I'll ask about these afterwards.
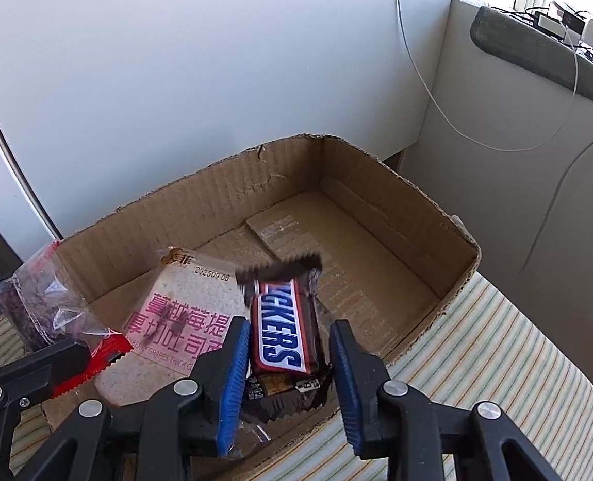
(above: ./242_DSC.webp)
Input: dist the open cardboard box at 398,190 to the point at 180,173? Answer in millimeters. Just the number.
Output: 196
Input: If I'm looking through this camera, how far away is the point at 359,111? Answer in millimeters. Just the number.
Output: 412
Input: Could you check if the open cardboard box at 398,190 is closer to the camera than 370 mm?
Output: Yes.
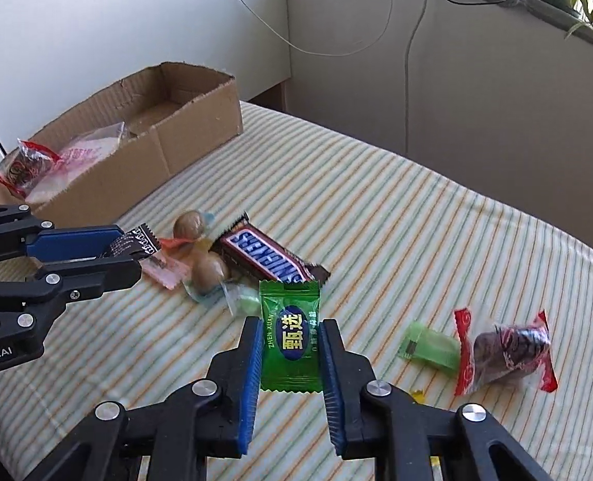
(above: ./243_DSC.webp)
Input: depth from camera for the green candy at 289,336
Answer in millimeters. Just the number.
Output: 116
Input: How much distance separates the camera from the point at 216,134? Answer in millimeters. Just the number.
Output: 291
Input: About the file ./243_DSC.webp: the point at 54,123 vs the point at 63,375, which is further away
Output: point at 54,123
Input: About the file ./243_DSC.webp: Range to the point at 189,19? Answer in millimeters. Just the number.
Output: 411
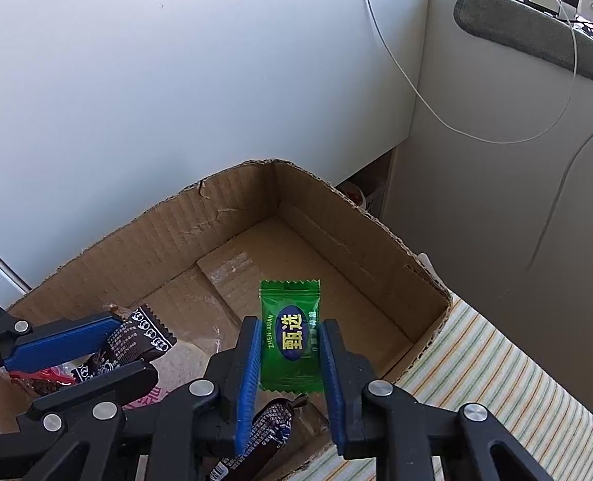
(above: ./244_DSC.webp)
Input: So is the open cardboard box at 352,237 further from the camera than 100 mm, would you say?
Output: Yes.
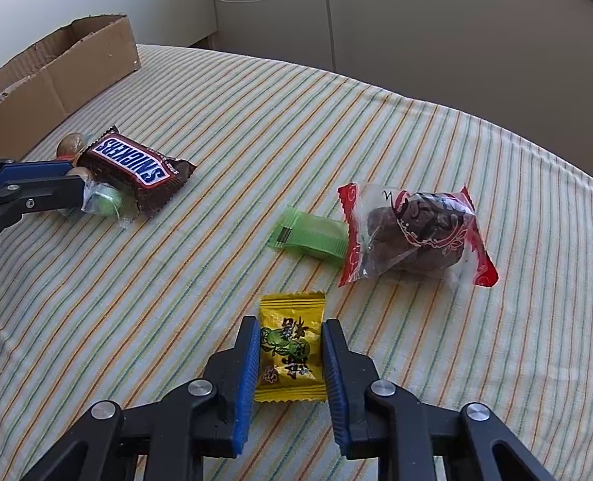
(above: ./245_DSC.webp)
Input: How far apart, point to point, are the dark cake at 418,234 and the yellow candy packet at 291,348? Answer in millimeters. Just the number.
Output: 66
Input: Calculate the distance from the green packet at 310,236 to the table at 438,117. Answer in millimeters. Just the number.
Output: 149
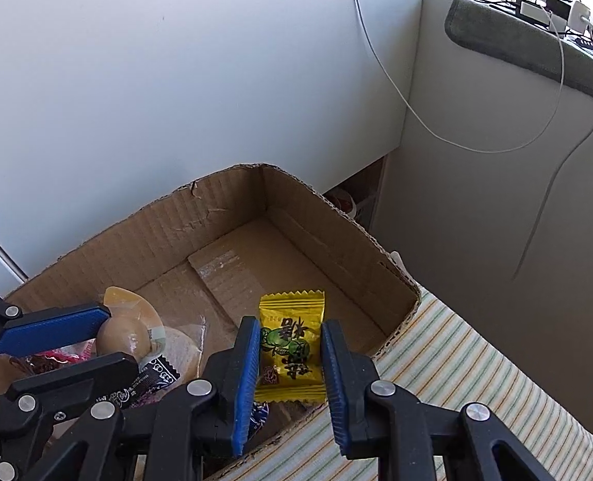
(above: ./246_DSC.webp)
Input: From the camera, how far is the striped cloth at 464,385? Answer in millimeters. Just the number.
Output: 181
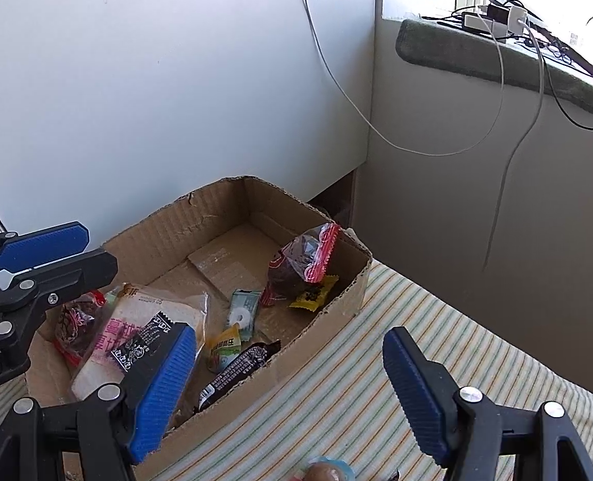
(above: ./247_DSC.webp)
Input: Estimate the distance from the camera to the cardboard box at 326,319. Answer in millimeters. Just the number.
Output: 195
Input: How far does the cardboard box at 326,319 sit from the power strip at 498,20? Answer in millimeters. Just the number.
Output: 574
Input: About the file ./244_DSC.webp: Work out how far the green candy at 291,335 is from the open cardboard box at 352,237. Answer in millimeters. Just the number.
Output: 102
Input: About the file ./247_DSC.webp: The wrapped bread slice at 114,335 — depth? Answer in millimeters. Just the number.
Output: 197
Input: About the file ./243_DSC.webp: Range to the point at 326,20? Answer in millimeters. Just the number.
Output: 534
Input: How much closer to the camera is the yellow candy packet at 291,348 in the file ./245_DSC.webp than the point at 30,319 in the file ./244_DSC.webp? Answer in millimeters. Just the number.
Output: 46
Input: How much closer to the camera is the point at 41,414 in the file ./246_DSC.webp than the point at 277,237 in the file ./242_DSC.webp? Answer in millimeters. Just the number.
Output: 182
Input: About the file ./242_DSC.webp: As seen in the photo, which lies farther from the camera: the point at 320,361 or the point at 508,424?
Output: point at 320,361
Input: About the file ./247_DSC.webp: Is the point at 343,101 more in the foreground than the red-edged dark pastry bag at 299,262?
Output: No.
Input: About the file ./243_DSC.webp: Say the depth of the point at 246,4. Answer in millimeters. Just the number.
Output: 481
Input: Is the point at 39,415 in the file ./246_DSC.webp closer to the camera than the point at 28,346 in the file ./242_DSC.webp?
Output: Yes.
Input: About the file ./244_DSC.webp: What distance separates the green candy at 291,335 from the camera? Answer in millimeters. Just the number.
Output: 113
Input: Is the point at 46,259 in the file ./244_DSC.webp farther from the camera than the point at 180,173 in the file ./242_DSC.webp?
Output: No.
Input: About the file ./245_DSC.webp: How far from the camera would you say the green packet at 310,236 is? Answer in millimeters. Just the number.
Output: 150
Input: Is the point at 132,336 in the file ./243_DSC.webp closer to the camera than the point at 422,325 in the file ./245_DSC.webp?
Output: No.
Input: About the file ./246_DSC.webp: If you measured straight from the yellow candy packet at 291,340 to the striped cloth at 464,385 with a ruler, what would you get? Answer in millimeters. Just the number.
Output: 151
